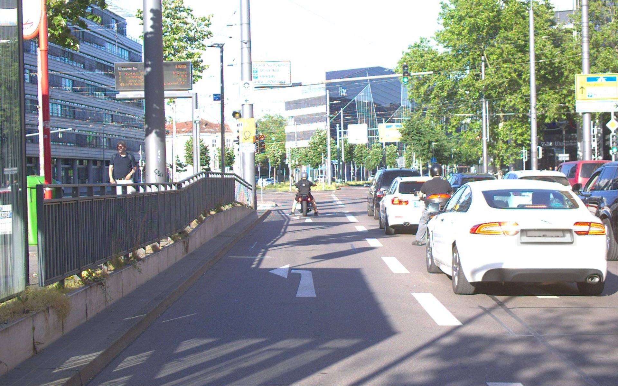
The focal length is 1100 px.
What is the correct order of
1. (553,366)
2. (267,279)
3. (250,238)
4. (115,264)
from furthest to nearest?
(250,238) > (267,279) > (115,264) > (553,366)

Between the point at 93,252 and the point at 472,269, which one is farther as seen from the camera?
the point at 472,269

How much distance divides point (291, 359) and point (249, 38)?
4025 centimetres

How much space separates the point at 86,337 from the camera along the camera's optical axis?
9464 millimetres

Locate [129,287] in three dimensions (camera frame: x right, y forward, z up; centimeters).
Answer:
(-199, 1238, -110)

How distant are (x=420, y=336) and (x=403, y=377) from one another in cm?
218

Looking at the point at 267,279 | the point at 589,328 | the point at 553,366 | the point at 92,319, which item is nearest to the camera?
the point at 553,366

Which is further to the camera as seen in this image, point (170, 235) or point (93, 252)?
point (170, 235)

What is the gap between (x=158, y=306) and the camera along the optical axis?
38.8 feet

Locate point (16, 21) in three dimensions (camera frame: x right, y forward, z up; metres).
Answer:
(-2.37, 9.02, 1.36)

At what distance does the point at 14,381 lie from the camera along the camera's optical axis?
7452 mm

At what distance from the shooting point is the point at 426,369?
8.80 meters

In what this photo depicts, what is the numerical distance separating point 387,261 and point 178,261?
4568 millimetres

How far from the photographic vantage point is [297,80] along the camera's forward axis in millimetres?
48730

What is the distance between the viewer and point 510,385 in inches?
320

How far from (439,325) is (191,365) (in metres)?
3.29

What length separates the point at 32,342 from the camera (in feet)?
26.8

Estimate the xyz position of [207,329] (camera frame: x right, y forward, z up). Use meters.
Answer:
(-0.98, 10.91, -1.38)

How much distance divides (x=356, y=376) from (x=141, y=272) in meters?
5.21

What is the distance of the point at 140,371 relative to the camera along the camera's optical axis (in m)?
8.59

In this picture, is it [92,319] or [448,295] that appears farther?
[448,295]

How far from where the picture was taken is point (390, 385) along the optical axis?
811 centimetres

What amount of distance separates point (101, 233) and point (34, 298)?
102 inches
